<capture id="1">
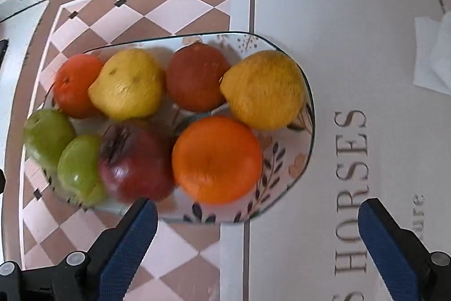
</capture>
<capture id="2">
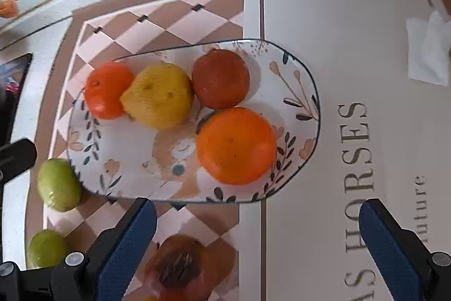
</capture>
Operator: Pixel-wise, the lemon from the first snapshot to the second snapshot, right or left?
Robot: Left
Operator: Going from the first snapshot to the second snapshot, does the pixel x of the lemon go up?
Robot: No
